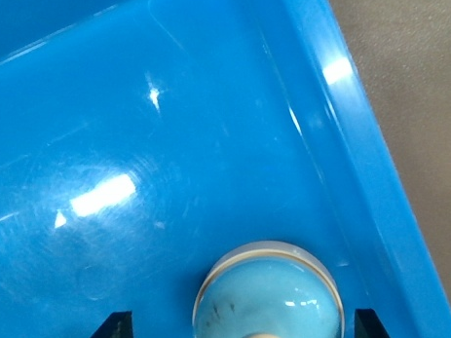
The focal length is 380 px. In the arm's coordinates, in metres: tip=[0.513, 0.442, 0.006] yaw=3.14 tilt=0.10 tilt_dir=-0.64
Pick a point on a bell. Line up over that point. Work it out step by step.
Bell: pixel (268, 327)
Spot straight below the gripper: (243, 316)
Gap right in the image: about 0.013 m
Gap up in the image: about 0.009 m (measured in the arm's xy plane; from this camera angle, the point appears below the landing spot)
Image right, in the arm's axes = (cos(yaw), sin(yaw)) = (cos(3.14), sin(3.14)) = (-1.000, 0.002)
Image up, in the arm's axes = (-sin(yaw), cos(yaw)) = (-0.002, -1.000)
Move = gap right * image right + gap up * image up = 0.013 * (-1.000, 0.002) + 0.009 * (-0.002, -1.000) = (-0.013, -0.009) m
Goal = tip + move = (0.513, 0.442) + (-0.013, -0.009) = (0.500, 0.433) m
Length of the move = sqrt((-0.013)^2 + (-0.009)^2) = 0.016 m
Already lined up (within 0.02 m)? 0.016 < 0.02, so yes
